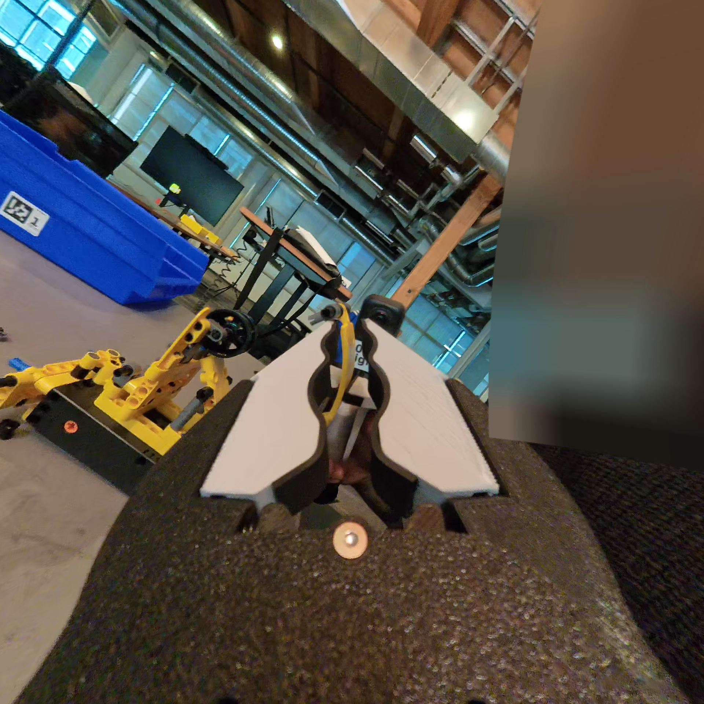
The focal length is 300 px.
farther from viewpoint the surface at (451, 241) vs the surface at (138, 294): the surface at (451, 241)
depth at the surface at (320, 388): 10.1 cm
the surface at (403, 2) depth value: 253.9 cm
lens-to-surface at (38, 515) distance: 13.4 cm
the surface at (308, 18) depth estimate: 226.8 cm
